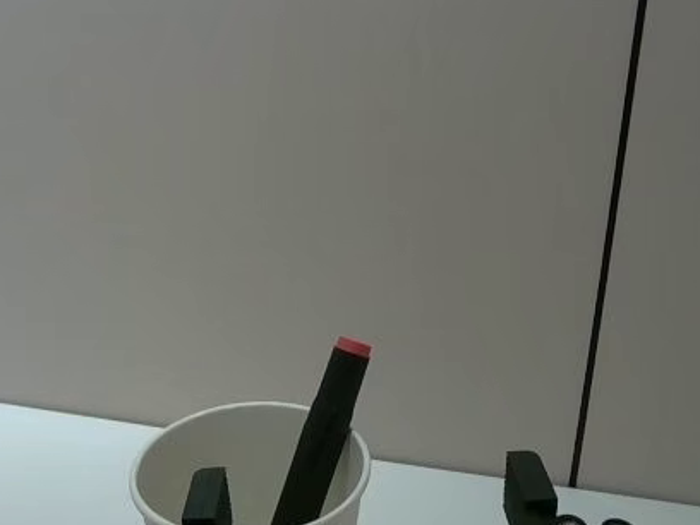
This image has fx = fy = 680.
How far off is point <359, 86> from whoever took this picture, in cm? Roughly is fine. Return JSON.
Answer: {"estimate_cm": 38}
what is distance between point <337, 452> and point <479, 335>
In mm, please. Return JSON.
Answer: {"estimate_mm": 165}
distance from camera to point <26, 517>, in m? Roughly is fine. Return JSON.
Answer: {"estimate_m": 0.39}
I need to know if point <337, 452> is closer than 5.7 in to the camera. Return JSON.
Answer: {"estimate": false}
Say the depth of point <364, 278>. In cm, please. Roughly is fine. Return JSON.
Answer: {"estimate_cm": 42}
